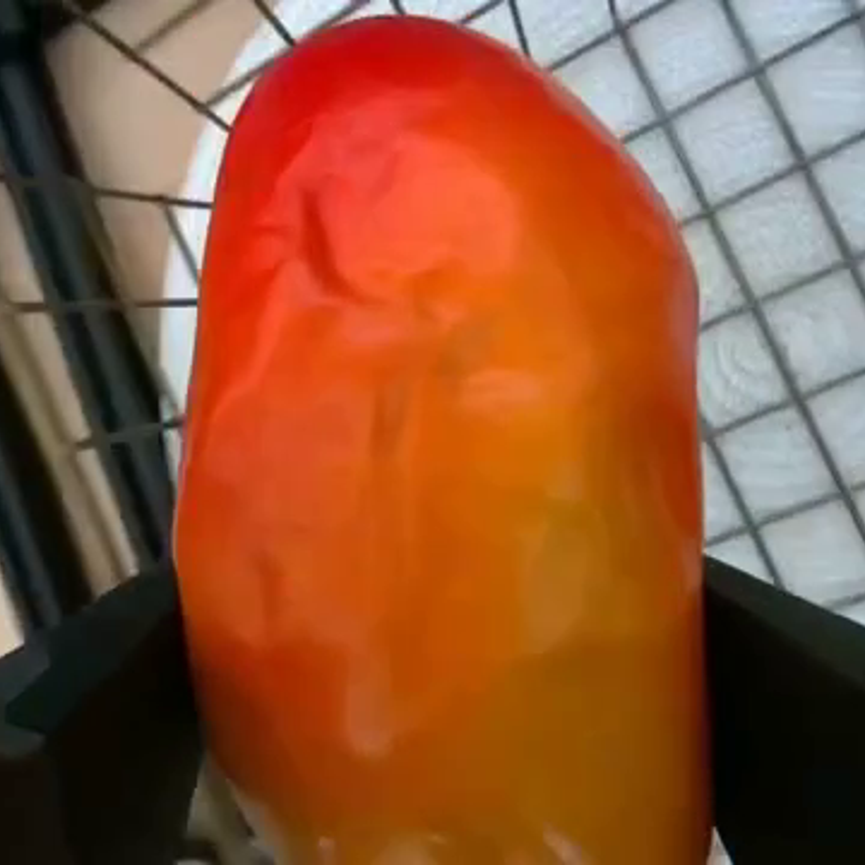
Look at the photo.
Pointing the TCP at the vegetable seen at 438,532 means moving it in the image up.
